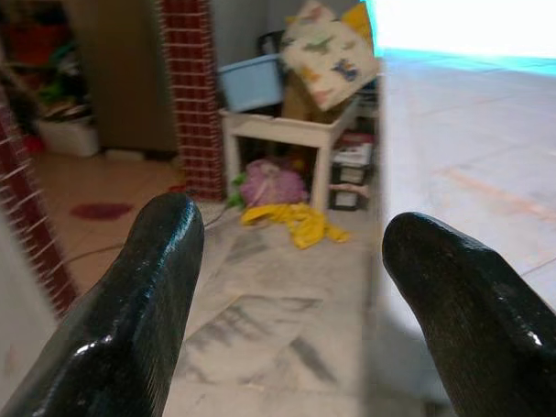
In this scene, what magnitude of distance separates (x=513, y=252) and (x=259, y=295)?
0.94 m

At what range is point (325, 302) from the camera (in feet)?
3.55

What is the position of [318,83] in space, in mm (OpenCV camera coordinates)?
(137, -427, 1267)

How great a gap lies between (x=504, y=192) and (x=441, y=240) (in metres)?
0.24

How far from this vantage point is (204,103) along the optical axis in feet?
4.41

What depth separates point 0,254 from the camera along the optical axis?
23.70 inches

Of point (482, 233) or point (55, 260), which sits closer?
point (482, 233)

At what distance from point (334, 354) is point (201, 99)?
0.96 m

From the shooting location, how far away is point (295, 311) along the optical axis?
1.06m

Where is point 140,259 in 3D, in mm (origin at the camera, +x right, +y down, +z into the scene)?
(-26, 10, 69)

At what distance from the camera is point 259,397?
860 mm

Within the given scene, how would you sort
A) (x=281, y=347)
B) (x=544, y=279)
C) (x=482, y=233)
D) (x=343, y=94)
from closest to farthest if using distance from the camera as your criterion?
(x=544, y=279) → (x=482, y=233) → (x=281, y=347) → (x=343, y=94)

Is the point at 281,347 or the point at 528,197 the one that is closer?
the point at 528,197

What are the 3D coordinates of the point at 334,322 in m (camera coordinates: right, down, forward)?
(0.156, 0.314, 1.024)

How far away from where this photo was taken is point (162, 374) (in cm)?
7.0

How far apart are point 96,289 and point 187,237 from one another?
27mm

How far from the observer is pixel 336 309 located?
3.489 ft

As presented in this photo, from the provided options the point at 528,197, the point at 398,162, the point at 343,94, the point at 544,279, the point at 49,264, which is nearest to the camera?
the point at 544,279

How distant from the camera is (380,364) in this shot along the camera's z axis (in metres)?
0.19

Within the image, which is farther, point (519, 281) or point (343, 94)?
point (343, 94)

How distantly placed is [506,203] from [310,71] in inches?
43.84

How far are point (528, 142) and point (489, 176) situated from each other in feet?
0.36

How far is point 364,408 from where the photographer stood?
0.84m
